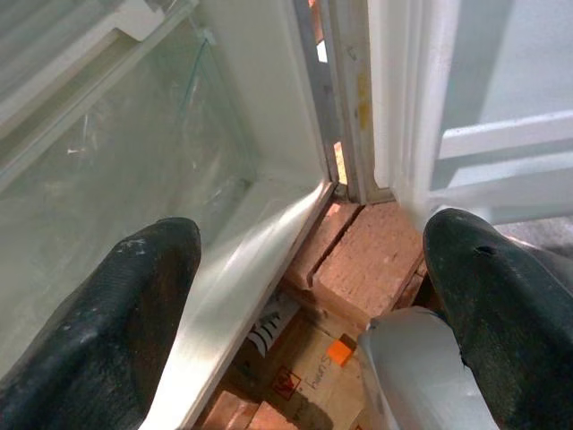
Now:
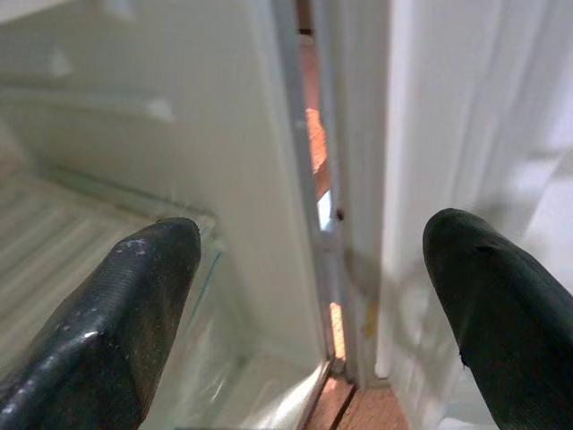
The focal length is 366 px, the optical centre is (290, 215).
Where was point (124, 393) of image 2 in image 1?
on the gripper
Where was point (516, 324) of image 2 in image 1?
on the gripper
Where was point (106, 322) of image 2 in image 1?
on the gripper
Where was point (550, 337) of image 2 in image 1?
on the gripper
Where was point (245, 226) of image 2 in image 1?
out of view
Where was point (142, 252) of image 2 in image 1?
on the gripper
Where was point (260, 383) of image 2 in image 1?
[264, 201]
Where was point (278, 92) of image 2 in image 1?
out of view
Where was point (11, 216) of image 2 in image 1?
out of view
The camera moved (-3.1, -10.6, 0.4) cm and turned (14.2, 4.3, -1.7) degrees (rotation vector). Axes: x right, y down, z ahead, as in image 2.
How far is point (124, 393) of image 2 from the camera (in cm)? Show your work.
In image 1: it moves with the camera, so can't triangulate
Depth ~ 6.3 cm
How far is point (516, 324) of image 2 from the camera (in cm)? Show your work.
In image 1: it moves with the camera, so can't triangulate
Depth ~ 6.5 cm
